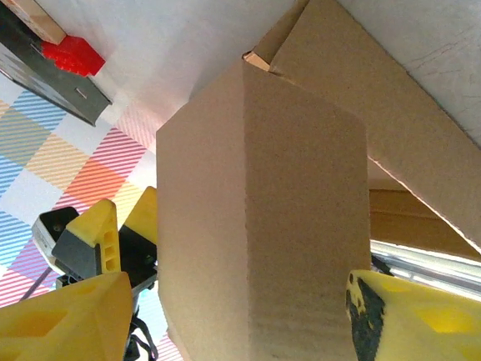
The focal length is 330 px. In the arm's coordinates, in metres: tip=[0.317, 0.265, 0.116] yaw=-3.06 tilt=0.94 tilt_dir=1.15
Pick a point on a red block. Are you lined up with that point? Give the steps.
Red block: at (73, 55)
Spot straight below the gripper: (357, 86)
Error right in the picture ≈ -0.233 m
Error up in the picture ≈ -0.153 m, after correcting for the viewing angle (in raw pixels, the point is above the landing spot)
Picture right, in the arm's axes = (cos(yaw), sin(yaw)) = (cos(-3.06), sin(-3.06)) = (-0.997, -0.082)
Picture up, in the arm's axes = (-sin(yaw), cos(yaw)) = (0.082, -0.997)
Move = error right × picture right + error up × picture up = -0.233 × (-0.997, -0.082) + (-0.153) × (0.082, -0.997) = (0.220, 0.172) m
New position = tip + move = (0.317, 0.265) + (0.220, 0.172) = (0.537, 0.437) m
Length of the move = √(0.220² + 0.172²) = 0.279 m
Lined up (within 0.02 m)? 0.279 ≥ 0.02, so no
